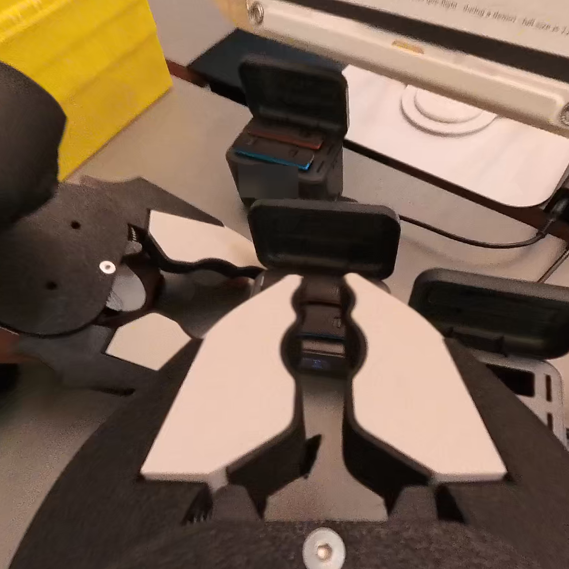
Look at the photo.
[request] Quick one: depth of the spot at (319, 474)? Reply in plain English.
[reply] From the lens, the spot at (319, 474) is about 19.1 cm away.
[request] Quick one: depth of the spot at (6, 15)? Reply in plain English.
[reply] From the lens, the spot at (6, 15) is about 34.5 cm away.
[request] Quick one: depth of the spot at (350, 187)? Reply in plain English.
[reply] From the lens, the spot at (350, 187) is about 29.2 cm away.
